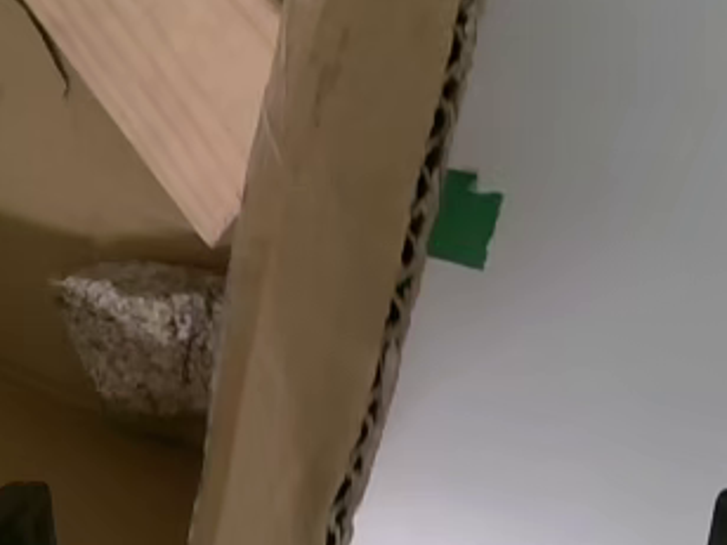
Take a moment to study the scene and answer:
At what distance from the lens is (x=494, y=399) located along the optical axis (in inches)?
10.55

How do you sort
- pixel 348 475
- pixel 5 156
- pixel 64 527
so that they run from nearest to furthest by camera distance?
1. pixel 348 475
2. pixel 64 527
3. pixel 5 156

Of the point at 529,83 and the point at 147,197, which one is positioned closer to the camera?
the point at 529,83

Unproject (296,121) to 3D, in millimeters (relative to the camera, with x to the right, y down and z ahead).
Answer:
(-10, -22, 136)

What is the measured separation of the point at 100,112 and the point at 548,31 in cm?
13.7

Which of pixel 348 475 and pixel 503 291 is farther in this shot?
pixel 503 291

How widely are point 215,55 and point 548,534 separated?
0.533ft

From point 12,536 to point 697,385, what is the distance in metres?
0.204

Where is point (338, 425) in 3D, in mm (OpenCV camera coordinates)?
(-3, 17, 99)

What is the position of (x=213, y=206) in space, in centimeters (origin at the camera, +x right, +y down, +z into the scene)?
(-3.8, -1.7, 23.6)

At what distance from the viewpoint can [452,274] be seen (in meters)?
0.268

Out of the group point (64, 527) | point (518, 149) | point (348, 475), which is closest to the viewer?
point (348, 475)

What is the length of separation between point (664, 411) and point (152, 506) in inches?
5.68

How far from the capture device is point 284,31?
0.499 ft

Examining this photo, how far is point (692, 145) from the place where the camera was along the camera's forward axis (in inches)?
9.63

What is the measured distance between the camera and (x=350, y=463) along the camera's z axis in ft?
0.311

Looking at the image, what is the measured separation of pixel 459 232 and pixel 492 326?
0.093ft

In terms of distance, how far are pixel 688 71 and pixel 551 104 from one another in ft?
0.113

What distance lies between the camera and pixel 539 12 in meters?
0.253

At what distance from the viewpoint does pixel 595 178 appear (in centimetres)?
25.3

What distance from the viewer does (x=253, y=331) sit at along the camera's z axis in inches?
5.74

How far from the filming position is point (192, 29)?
0.225 metres

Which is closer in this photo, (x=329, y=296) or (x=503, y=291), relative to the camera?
(x=329, y=296)
